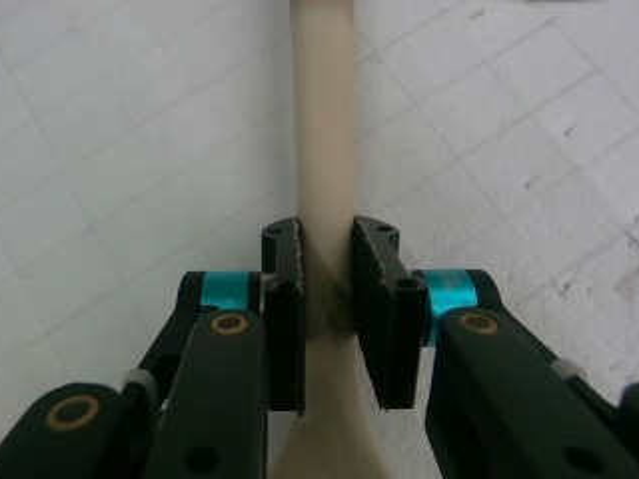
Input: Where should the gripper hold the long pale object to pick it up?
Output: Around its narrow shaft
Input: At what distance from the camera does the handle seen at (324, 150) appear?
Output: 4.0 inches
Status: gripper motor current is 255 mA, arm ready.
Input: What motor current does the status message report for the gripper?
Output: 255 mA
Input: How far does the camera sit from the surface at (236, 330)?
Output: 2.5 inches
Input: is the surface at (596, 338) further away than 2 inches from cam
(yes/no)
Output: Yes
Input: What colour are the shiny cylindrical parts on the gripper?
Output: Teal blue
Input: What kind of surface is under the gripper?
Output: It is a whitish surface marked with thin grid lines and a few dark scuffs.
